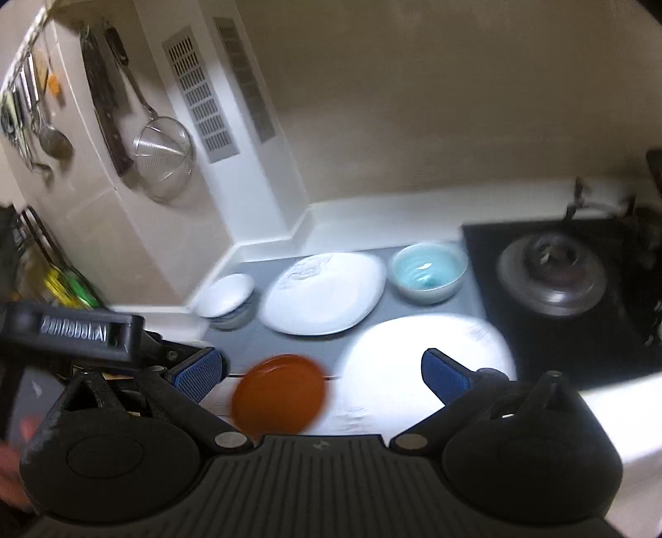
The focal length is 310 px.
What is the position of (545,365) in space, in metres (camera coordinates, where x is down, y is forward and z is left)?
(0.111, 0.308, -0.277)

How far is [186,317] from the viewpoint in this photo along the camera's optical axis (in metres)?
0.56

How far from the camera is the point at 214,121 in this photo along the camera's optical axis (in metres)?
0.52

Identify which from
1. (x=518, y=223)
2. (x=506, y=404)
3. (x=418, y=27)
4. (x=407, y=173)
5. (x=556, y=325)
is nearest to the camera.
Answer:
(x=506, y=404)

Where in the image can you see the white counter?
[372,215]

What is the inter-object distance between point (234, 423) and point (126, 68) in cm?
61.9

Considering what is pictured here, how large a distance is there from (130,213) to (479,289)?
0.59 meters

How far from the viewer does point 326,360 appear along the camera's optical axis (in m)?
0.43

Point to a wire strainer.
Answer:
[163, 160]

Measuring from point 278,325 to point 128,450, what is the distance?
44.7cm

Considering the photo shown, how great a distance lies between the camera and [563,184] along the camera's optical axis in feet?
1.72

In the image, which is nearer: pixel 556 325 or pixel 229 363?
pixel 556 325

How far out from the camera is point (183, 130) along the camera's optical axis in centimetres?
49.2

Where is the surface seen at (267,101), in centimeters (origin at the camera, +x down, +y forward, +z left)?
(-38.5, 58.5, 12.9)

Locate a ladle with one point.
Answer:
(51, 138)

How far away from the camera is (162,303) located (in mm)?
574

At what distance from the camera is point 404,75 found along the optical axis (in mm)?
505

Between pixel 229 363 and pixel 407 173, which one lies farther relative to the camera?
pixel 407 173

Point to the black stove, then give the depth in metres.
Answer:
[579,331], 0.318 metres

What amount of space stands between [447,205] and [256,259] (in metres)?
0.45

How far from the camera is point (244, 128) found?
0.52m
